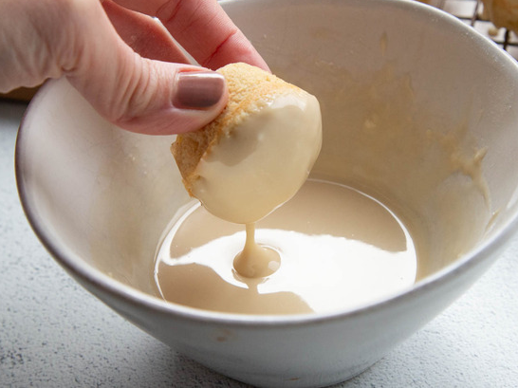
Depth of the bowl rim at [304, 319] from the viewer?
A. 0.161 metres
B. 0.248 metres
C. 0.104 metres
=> B
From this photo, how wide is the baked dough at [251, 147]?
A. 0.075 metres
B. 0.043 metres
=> B
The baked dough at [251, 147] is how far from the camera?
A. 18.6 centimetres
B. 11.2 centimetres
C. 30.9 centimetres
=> C
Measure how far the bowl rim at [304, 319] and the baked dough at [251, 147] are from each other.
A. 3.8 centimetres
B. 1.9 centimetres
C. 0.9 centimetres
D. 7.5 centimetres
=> D
